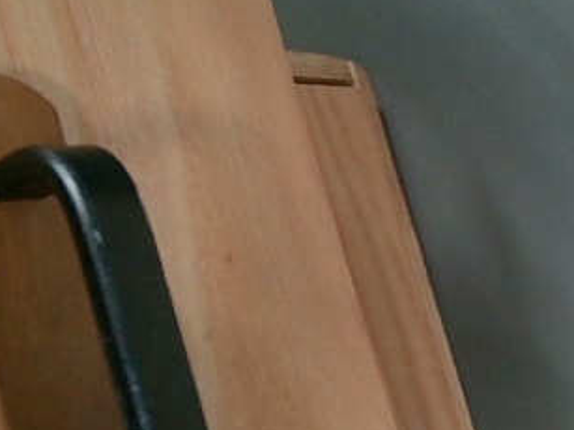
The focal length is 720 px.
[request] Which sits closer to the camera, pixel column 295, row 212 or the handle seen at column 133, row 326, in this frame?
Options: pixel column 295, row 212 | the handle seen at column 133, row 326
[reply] the handle seen at column 133, row 326
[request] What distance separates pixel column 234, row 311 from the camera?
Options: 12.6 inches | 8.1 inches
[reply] 8.1 inches
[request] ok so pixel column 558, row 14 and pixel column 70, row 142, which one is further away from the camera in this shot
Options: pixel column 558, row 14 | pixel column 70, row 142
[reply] pixel column 558, row 14
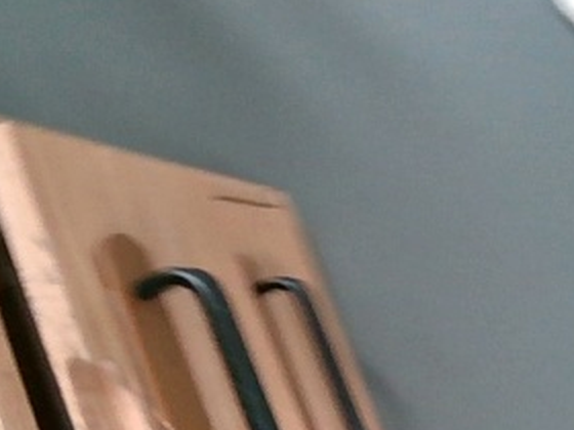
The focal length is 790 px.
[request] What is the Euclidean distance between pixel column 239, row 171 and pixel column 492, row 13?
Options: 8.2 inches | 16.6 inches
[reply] 8.2 inches
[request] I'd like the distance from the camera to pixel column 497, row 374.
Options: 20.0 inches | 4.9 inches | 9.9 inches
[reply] 20.0 inches
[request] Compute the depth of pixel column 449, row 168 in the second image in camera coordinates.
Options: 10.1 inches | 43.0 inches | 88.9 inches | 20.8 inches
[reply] 20.8 inches
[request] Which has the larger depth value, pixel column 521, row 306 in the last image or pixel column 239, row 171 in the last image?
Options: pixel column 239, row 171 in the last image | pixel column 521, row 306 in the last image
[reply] pixel column 239, row 171 in the last image
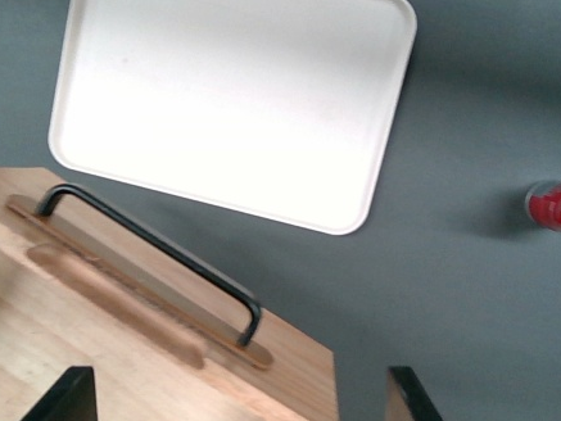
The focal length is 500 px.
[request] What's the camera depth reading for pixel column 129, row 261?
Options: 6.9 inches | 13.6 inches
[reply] 13.6 inches
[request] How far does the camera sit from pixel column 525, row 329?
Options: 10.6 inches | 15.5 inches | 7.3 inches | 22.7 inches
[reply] 22.7 inches
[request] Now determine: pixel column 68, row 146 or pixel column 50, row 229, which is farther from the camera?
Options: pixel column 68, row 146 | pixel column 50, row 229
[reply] pixel column 68, row 146
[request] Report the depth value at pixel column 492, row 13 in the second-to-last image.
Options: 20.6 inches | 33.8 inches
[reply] 20.6 inches
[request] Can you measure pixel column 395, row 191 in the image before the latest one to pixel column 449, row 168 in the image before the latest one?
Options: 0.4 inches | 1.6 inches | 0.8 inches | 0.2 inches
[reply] 1.6 inches
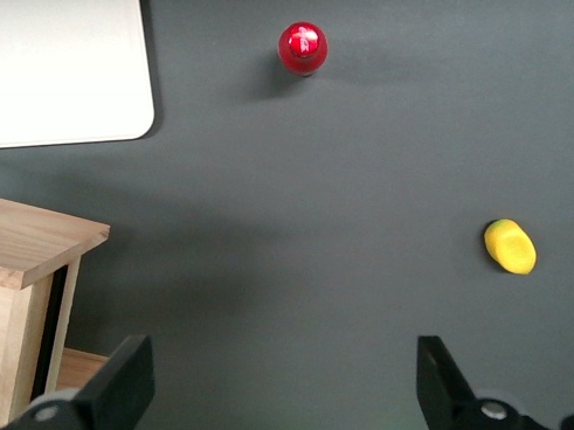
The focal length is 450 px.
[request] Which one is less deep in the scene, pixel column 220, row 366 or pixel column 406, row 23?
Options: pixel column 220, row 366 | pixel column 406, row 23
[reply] pixel column 406, row 23
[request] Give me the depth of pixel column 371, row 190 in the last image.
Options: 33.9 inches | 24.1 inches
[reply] 24.1 inches
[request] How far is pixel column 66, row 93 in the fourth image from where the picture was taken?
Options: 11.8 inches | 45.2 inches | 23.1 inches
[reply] 23.1 inches
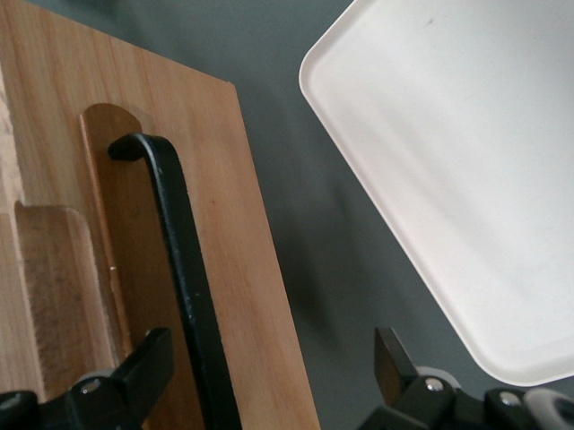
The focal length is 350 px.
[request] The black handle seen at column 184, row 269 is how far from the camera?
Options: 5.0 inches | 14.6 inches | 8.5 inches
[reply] 5.0 inches
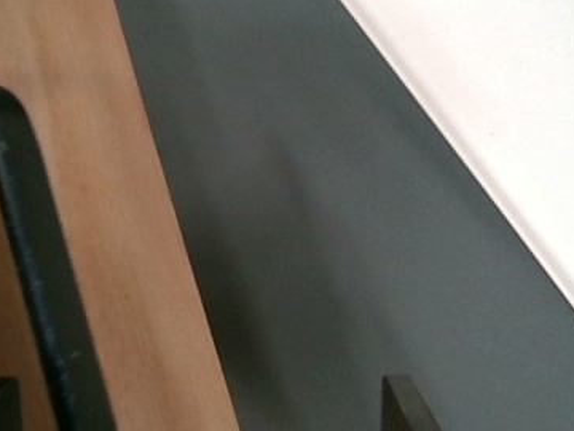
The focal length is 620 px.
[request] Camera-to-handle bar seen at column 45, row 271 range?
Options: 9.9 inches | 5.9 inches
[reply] 5.9 inches
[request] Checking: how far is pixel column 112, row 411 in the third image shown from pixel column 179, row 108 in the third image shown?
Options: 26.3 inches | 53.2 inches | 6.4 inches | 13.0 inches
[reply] 13.0 inches
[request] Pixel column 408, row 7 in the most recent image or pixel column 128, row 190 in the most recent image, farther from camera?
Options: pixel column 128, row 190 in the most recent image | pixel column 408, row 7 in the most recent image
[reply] pixel column 408, row 7 in the most recent image
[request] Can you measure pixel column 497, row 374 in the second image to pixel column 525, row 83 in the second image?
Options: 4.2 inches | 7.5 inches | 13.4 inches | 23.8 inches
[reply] 7.5 inches
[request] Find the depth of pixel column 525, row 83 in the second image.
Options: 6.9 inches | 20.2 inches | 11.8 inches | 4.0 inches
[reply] 20.2 inches
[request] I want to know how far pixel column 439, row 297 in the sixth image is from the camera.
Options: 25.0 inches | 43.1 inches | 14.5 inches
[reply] 14.5 inches
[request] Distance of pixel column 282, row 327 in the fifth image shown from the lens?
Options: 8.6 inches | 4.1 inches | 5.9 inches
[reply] 8.6 inches
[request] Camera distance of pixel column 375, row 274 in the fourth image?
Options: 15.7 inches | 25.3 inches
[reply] 25.3 inches
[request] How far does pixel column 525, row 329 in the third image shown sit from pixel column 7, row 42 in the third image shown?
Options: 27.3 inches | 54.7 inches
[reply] 27.3 inches
